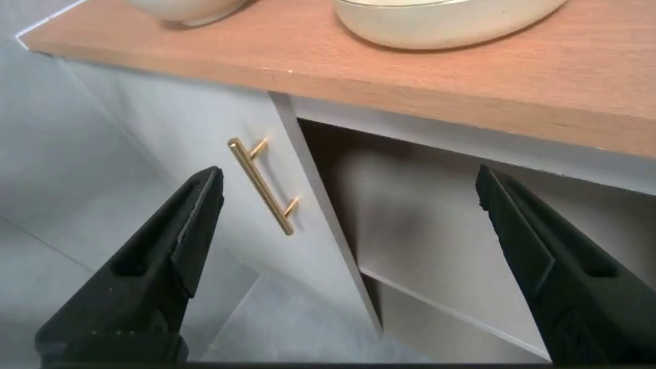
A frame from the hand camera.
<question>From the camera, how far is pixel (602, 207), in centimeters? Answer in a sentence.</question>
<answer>Pixel (602, 207) has a depth from the camera of 44.9 cm.</answer>
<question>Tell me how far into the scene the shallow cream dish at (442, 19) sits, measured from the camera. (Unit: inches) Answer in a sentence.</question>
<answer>The estimated depth of the shallow cream dish at (442, 19) from the camera is 5.7 in.</answer>
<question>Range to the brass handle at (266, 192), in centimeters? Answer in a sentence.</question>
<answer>The distance from the camera to the brass handle at (266, 192) is 31.9 cm.</answer>
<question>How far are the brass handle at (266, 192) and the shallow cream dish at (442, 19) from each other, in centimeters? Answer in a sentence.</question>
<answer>Measured point to point, the brass handle at (266, 192) and the shallow cream dish at (442, 19) are 22.0 cm apart.</answer>
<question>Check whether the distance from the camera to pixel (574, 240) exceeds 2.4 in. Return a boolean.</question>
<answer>True</answer>
